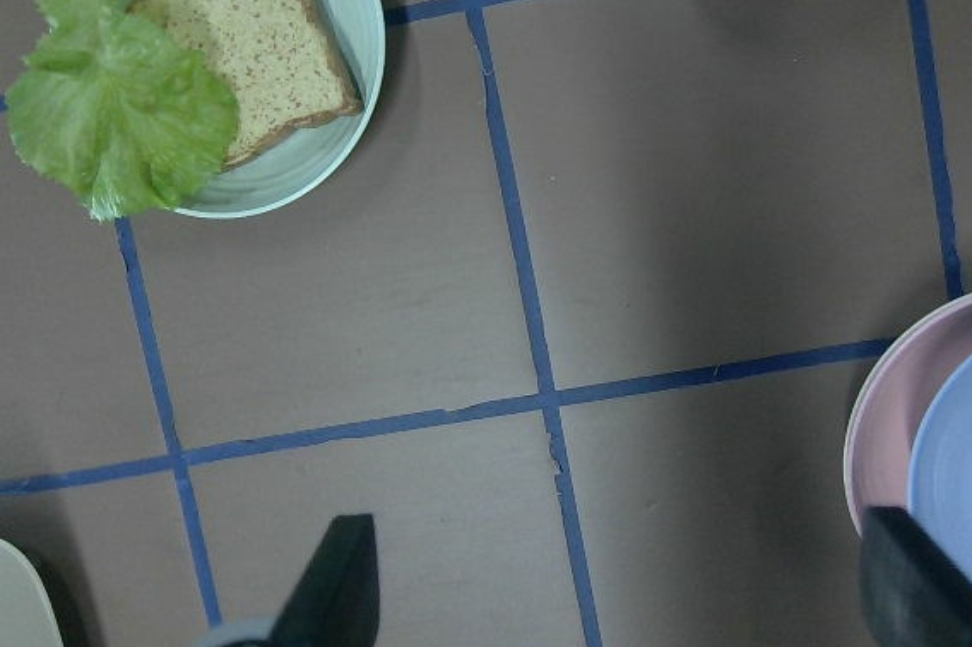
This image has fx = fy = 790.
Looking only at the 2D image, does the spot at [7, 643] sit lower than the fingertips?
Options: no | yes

yes

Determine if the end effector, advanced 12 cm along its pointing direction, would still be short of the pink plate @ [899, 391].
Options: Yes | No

Yes

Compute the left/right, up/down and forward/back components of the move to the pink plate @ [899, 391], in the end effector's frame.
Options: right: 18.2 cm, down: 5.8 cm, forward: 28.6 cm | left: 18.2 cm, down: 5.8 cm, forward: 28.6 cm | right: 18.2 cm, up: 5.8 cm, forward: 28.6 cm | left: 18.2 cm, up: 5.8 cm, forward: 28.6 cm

right: 18.2 cm, down: 5.8 cm, forward: 28.6 cm

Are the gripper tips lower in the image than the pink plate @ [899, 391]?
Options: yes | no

yes

